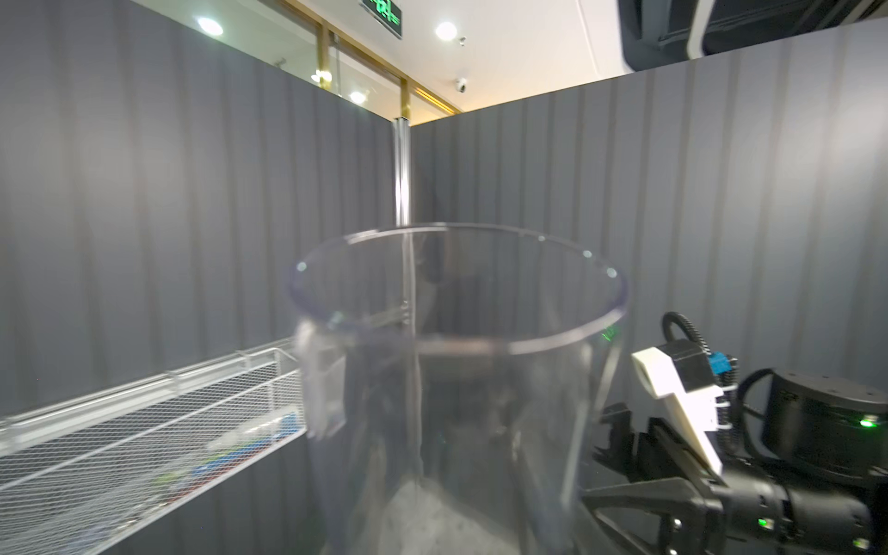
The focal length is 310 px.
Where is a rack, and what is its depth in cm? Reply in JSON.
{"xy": [97, 471], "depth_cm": 34.9}
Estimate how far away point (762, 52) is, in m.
0.48
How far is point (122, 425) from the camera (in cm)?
39.3
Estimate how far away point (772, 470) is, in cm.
25.0
